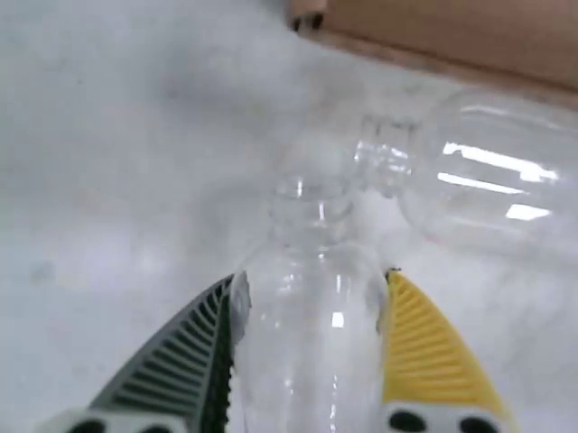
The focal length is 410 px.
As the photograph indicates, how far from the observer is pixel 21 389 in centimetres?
15.9

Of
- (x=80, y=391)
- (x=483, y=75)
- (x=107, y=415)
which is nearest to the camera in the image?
(x=107, y=415)

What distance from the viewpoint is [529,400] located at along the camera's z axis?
0.541ft

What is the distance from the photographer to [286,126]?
0.122 m

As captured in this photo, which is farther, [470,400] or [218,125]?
[218,125]

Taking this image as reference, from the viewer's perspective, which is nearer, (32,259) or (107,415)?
(107,415)

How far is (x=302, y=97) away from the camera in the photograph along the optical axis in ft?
0.390

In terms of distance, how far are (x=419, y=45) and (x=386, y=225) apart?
0.055m

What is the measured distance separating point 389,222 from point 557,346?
0.087 metres

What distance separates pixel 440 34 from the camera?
112mm

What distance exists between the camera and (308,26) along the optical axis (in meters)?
0.110

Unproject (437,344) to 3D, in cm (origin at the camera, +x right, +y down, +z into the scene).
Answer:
(3.5, 3.0, 9.8)

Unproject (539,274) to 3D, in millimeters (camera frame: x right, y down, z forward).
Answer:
(86, 20, 143)

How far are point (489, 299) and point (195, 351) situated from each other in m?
0.106

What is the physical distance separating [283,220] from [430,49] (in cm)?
6.5

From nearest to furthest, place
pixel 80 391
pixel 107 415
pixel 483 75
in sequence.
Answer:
1. pixel 107 415
2. pixel 483 75
3. pixel 80 391

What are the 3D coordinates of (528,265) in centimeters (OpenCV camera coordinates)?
(8.2, 1.6, 14.1)

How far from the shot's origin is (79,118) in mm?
121

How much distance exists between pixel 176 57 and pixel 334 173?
57mm

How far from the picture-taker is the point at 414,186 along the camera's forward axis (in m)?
0.129

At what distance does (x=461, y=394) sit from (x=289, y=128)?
3.22 inches

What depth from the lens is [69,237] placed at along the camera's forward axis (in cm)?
13.5
